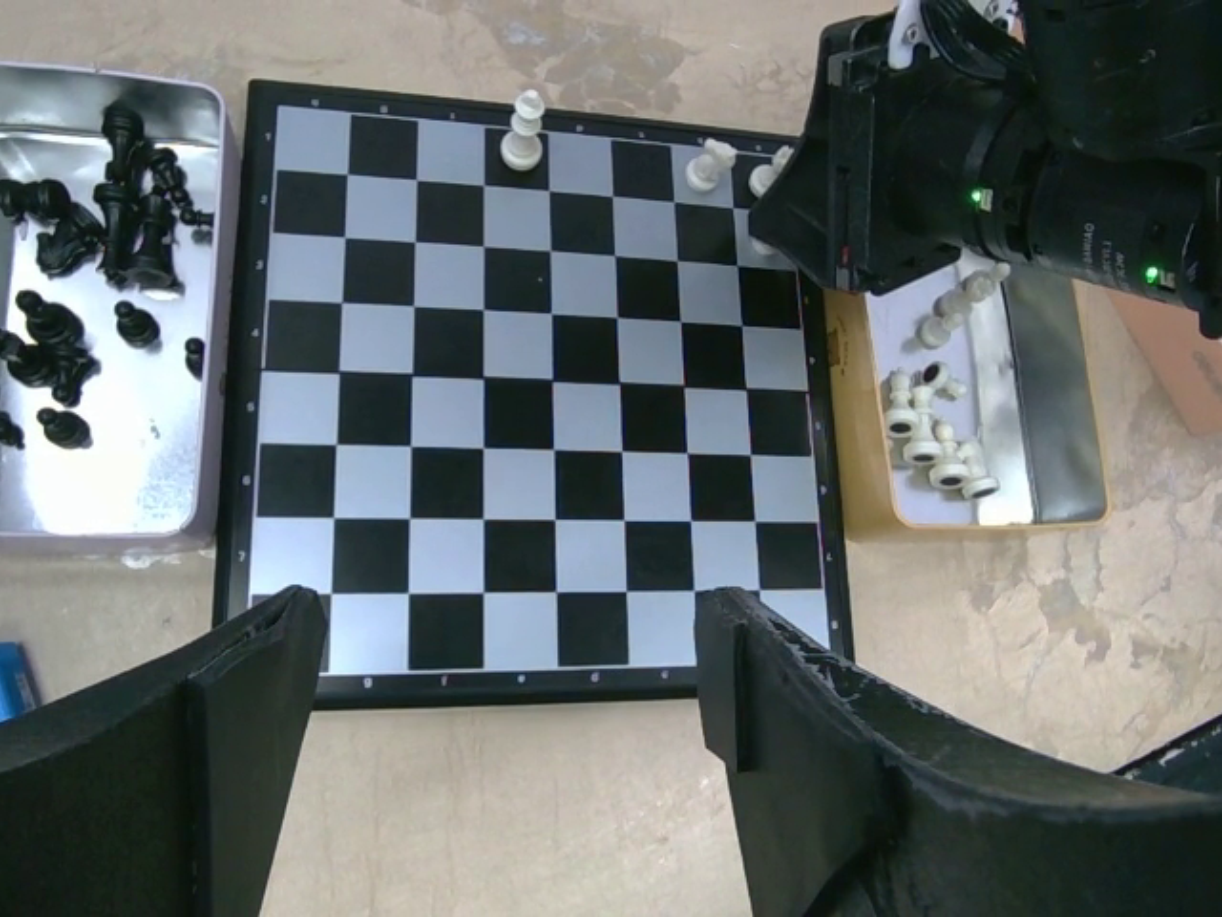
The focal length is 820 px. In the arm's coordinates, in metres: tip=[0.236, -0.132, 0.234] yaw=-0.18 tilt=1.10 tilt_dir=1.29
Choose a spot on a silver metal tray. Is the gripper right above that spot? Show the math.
Silver metal tray: at (119, 495)
Spot straight below the gripper: (451, 648)
Offset right in the picture: about -0.140 m
Offset up in the picture: about 0.062 m
Picture right, in the arm's axes = (cos(yaw), sin(yaw)) = (cos(-0.18), sin(-0.18)) = (0.984, -0.179)
Picture up, in the arm's axes = (-sin(yaw), cos(yaw)) = (0.179, 0.984)
Move = offset right * picture right + offset up * picture up = -0.140 * (0.984, -0.179) + 0.062 * (0.179, 0.984) = (-0.127, 0.086) m
Goal = tip + move = (0.236, -0.132) + (-0.127, 0.086) = (0.109, -0.046) m
Length of the move = sqrt((-0.127)^2 + 0.086^2) = 0.153 m
Lined up (within 0.02 m)? 0.153 >= 0.02, so no
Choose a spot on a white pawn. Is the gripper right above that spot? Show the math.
White pawn: at (518, 148)
Spot straight below the gripper: (451, 648)
Offset right in the picture: about 0.022 m
Offset up in the picture: about 0.229 m
Picture right, in the arm's axes = (cos(yaw), sin(yaw)) = (cos(-0.18), sin(-0.18)) = (0.984, -0.179)
Picture up, in the arm's axes = (-sin(yaw), cos(yaw)) = (0.179, 0.984)
Move = offset right * picture right + offset up * picture up = 0.022 * (0.984, -0.179) + 0.229 * (0.179, 0.984) = (0.063, 0.221) m
Goal = tip + move = (0.236, -0.132) + (0.063, 0.221) = (0.299, 0.089) m
Length of the move = sqrt(0.063^2 + 0.221^2) = 0.230 m
Lined up (within 0.02 m)? 0.230 >= 0.02, so no
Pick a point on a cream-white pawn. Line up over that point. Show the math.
Cream-white pawn: at (946, 472)
Spot straight below the gripper: (451, 648)
Offset right in the picture: about 0.240 m
Offset up in the picture: about 0.086 m
Picture right, in the arm's axes = (cos(yaw), sin(yaw)) = (cos(-0.18), sin(-0.18)) = (0.984, -0.179)
Picture up, in the arm's axes = (-sin(yaw), cos(yaw)) = (0.179, 0.984)
Move = offset right * picture right + offset up * picture up = 0.240 * (0.984, -0.179) + 0.086 * (0.179, 0.984) = (0.252, 0.042) m
Goal = tip + move = (0.236, -0.132) + (0.252, 0.042) = (0.488, -0.090) m
Length of the move = sqrt(0.252^2 + 0.042^2) = 0.255 m
Lined up already (within 0.02 m)? 0.255 >= 0.02, so no
